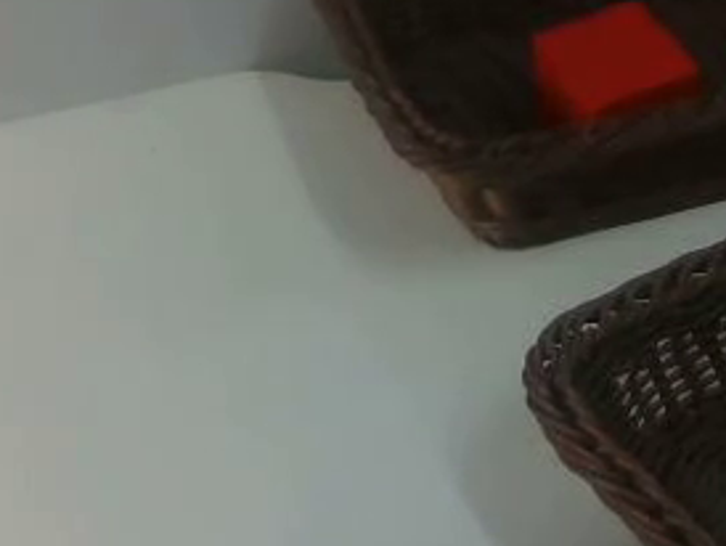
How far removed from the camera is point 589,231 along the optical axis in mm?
649

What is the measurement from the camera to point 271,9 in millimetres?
737

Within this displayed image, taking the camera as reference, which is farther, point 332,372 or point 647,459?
point 332,372

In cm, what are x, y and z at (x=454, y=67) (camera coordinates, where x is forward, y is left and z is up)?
(71.8, -4.0, 9.0)

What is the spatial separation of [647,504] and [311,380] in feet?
0.566

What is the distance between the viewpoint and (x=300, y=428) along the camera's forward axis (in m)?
0.584

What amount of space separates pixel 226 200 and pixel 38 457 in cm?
15.0

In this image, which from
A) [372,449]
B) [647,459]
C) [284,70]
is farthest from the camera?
[284,70]

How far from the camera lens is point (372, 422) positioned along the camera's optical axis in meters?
0.582

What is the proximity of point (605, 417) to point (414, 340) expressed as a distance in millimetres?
112

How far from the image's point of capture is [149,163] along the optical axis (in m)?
0.708

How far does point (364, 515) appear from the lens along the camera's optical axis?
0.551 metres

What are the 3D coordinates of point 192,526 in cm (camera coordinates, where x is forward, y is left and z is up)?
(55.3, 5.7, -8.5)

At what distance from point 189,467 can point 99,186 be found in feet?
0.556

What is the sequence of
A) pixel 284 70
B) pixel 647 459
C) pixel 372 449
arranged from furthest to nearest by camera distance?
pixel 284 70, pixel 372 449, pixel 647 459

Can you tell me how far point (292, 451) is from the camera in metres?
0.575

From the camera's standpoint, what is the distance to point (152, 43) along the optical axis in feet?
2.394

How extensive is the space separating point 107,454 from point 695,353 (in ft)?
0.684

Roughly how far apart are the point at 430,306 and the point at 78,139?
19.1cm

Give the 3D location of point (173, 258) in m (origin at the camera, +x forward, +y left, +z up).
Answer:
(0.660, 0.075, 0.006)

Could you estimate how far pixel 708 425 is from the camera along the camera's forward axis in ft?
1.797

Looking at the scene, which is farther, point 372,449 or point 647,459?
point 372,449

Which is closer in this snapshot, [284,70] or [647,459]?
[647,459]
